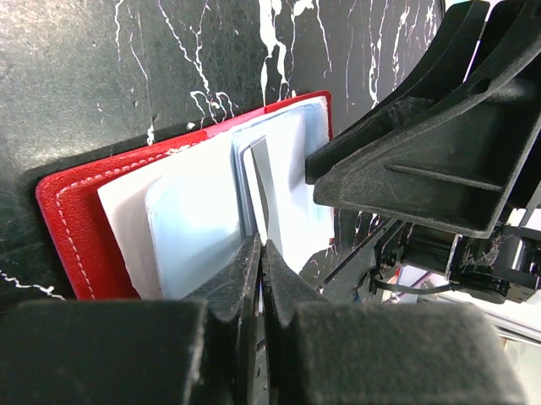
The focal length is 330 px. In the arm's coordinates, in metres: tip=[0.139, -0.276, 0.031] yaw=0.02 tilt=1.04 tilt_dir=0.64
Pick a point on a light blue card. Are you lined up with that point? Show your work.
Light blue card: pixel (196, 226)
Going straight down, the gripper lands at: (228, 236)
Offset right in the image ≈ -0.029 m
Offset up in the image ≈ 0.018 m
Image right, in the arm's axes = (cos(yaw), sin(yaw)) = (cos(0.02), sin(0.02)) = (1.000, 0.020)
Image up, in the arm's axes = (-sin(yaw), cos(yaw)) = (-0.020, 1.000)
Move = offset right · image right + offset up · image up = -0.029 · (1.000, 0.020) + 0.018 · (-0.020, 1.000) = (-0.029, 0.017) m
New position = tip + move = (0.139, -0.276) + (-0.029, 0.017) = (0.110, -0.259) m
Length of the move = √((-0.029)² + 0.017²) = 0.034 m
Lined up (within 0.02 m)? 0.034 ≥ 0.02, so no
